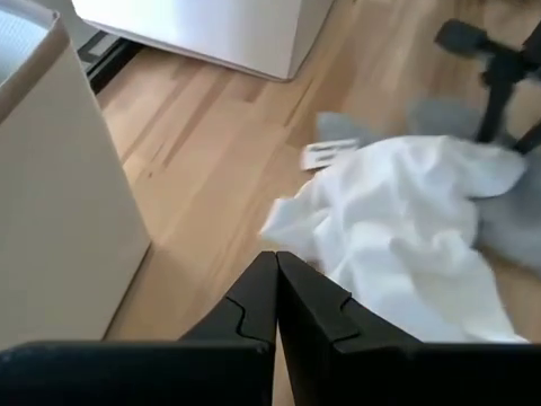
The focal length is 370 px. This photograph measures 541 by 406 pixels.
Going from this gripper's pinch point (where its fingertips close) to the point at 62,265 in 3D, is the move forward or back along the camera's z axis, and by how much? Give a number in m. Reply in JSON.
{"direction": "forward", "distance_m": 0.081}

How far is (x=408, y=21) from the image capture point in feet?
1.601

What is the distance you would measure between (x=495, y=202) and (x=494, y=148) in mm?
46

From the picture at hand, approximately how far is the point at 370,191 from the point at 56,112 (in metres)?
0.211

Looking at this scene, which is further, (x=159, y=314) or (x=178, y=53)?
(x=178, y=53)

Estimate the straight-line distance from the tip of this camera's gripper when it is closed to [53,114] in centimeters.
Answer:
12.4

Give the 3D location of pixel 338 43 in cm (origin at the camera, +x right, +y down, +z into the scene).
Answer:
(8.5, -20.0, 46.6)

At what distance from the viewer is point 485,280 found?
0.262 metres

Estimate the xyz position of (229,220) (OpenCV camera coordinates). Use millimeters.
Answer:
(-37, 16, 326)

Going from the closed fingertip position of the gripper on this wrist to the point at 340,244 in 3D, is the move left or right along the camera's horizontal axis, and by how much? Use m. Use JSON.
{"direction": "right", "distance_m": 0.048}

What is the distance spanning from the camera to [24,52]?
0.174 meters

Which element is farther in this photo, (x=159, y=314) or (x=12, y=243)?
(x=159, y=314)

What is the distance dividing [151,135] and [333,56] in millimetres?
238

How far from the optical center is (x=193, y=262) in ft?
1.000

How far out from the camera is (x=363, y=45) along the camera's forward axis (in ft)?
1.513

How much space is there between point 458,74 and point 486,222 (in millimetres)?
205

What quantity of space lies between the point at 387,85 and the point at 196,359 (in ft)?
1.430

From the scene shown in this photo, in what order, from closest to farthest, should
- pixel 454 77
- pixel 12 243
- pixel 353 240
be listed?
1. pixel 12 243
2. pixel 353 240
3. pixel 454 77

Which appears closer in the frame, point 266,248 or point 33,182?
point 33,182

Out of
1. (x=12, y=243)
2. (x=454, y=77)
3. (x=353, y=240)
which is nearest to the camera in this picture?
(x=12, y=243)

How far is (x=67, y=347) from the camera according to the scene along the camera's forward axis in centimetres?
3.2

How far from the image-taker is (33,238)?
0.161 m

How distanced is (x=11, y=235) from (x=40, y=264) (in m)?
0.029

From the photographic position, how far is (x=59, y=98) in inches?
6.13

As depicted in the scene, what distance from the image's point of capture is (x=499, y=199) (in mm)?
314

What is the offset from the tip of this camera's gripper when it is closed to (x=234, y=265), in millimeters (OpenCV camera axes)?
(-33, 32, 193)

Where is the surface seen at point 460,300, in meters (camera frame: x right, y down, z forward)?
(0.128, 0.066, 0.254)
